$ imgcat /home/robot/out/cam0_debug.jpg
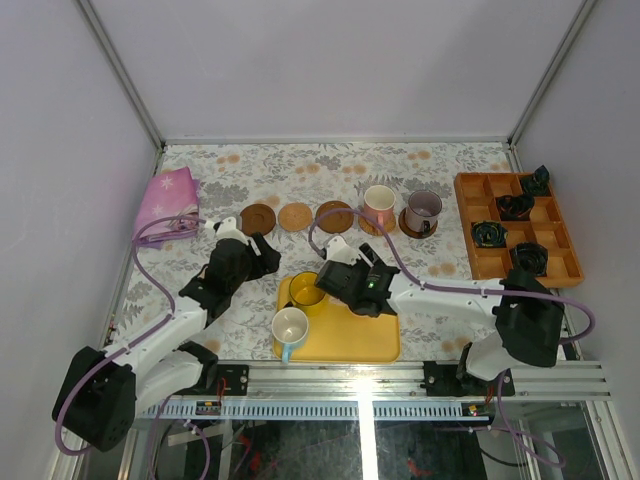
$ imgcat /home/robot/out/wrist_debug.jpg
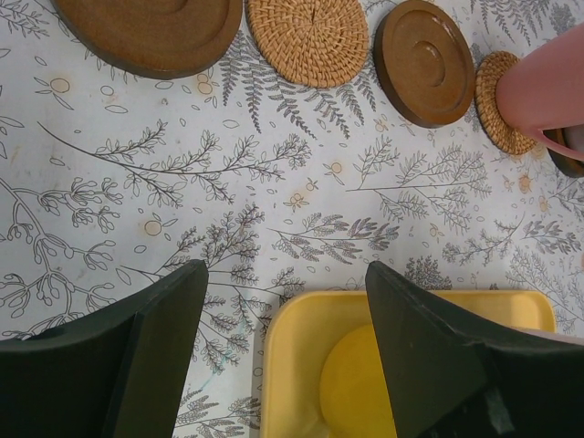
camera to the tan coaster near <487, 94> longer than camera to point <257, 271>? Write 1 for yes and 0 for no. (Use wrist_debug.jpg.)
1
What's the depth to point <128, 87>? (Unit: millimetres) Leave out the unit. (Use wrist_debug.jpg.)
202
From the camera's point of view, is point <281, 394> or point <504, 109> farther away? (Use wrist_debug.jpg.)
point <504, 109>
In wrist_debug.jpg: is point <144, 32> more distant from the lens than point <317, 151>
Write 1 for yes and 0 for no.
0
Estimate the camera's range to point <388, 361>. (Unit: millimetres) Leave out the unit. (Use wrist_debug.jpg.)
118
